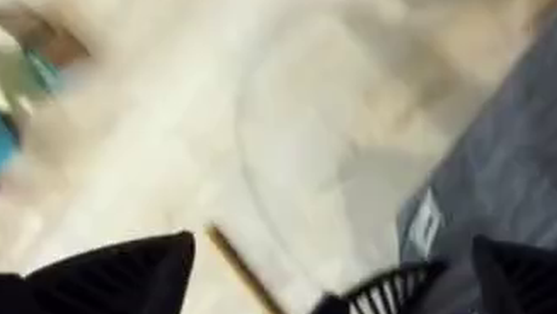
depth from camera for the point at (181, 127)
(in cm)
47.1 centimeters.
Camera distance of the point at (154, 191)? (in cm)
53.0 centimeters.
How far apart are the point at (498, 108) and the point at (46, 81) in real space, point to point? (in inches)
13.3 inches.
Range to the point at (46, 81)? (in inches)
18.8 inches.
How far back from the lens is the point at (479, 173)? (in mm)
282 millimeters.
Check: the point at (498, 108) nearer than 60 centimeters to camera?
Yes.
